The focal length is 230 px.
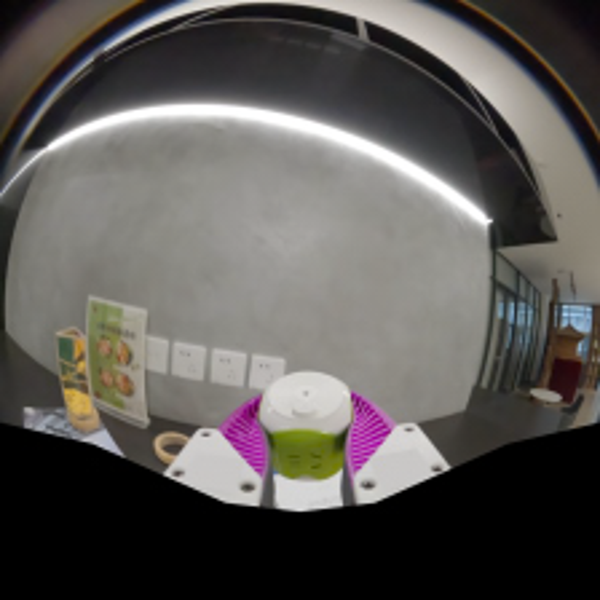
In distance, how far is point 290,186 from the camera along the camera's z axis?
594 mm

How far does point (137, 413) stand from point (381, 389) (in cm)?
70.9

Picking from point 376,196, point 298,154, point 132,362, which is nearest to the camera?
point 132,362

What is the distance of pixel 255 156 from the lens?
56.8 centimetres

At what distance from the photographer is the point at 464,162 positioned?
764 millimetres

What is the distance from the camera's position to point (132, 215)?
48.0 cm

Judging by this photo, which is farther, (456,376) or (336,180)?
(456,376)

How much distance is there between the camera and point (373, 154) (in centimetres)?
66.8

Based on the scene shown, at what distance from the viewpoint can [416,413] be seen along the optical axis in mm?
710

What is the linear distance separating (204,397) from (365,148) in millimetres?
913

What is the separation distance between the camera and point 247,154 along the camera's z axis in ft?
1.844

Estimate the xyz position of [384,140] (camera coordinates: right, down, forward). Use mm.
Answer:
(302, -571, 658)

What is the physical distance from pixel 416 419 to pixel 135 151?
52.59 inches

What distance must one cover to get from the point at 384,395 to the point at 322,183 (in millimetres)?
673

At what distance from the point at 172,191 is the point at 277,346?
0.503m

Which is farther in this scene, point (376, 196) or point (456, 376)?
point (456, 376)

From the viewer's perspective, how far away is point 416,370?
70.4cm

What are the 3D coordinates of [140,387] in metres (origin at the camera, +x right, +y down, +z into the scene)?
(-0.387, 0.212, 0.437)

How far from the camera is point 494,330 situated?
331.8 centimetres

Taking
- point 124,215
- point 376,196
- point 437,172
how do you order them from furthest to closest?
point 437,172, point 376,196, point 124,215

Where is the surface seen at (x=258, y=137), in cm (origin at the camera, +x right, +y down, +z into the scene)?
(-12.5, -48.1, 56.8)

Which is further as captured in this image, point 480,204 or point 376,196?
point 480,204

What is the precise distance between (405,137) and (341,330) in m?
0.772
